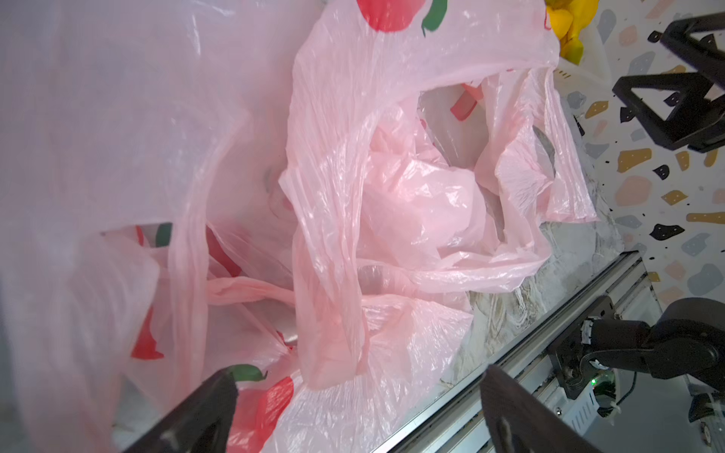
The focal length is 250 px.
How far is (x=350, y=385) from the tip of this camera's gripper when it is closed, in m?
0.112

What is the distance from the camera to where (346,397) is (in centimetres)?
19.8

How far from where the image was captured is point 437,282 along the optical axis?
0.200 meters

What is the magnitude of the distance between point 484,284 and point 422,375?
0.282 ft

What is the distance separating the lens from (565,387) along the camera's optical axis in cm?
34.4

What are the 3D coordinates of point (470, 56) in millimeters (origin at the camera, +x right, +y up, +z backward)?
(77, 116, -175)

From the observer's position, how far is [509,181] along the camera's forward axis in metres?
0.256

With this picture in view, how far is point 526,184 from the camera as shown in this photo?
10.30 inches

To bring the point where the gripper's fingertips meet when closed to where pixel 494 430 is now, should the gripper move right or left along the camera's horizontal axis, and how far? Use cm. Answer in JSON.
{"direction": "right", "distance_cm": 4.5}

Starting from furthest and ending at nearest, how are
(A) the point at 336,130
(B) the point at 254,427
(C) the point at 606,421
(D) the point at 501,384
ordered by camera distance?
(C) the point at 606,421
(B) the point at 254,427
(A) the point at 336,130
(D) the point at 501,384

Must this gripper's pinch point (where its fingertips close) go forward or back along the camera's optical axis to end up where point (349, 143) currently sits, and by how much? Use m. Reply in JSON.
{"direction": "forward", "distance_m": 0.046}

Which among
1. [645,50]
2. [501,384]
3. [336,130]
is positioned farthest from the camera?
[645,50]

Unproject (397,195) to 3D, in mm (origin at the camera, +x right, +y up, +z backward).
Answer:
(28, 27, -184)

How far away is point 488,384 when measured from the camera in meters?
0.088

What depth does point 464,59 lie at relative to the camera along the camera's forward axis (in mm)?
173

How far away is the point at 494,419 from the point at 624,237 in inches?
29.03

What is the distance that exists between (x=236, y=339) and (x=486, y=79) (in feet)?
0.997

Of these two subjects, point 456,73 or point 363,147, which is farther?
point 456,73

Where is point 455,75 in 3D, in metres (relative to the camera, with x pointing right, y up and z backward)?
(0.066, 0.102, -0.172)

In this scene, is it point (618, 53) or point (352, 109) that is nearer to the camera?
point (352, 109)

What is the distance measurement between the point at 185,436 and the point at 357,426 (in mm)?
169

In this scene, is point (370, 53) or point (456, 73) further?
point (456, 73)

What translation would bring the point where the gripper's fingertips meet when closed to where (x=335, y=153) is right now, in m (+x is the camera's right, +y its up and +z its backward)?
(-0.013, 0.092, -0.042)

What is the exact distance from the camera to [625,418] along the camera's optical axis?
40.2 cm

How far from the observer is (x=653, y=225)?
530 mm

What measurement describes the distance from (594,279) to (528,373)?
0.247 meters

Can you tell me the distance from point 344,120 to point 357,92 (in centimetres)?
1.7
